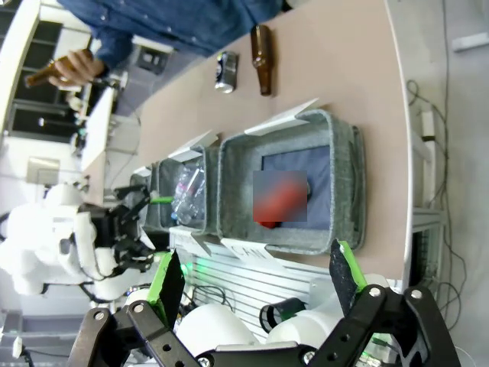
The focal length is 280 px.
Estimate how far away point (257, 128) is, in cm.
50.6
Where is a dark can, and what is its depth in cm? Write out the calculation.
Pixel: (225, 70)
Edge pixels: (216, 71), (237, 72)
Apparent size = √((237 − 216)² + (72 − 71)²) = 21 px
Physical size ≈ 5.8 cm
Depth = focal length × physical size ÷ apparent size = 280 × 5.8 ÷ 21 = 77.3 cm
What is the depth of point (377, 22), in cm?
42.5
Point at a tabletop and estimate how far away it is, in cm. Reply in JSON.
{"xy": [328, 66], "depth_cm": 51.4}
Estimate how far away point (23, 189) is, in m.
4.243
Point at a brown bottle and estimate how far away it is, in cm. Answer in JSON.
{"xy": [262, 47], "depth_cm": 60.5}
